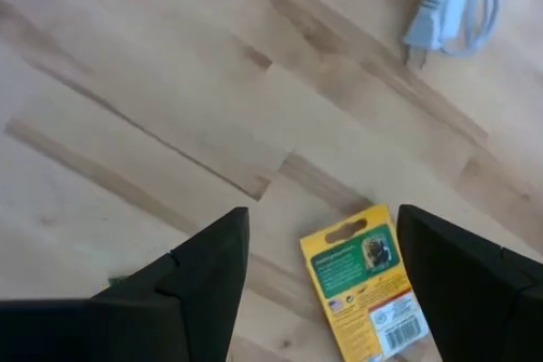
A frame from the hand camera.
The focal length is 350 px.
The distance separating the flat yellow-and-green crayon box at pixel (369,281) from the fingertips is seven inches.
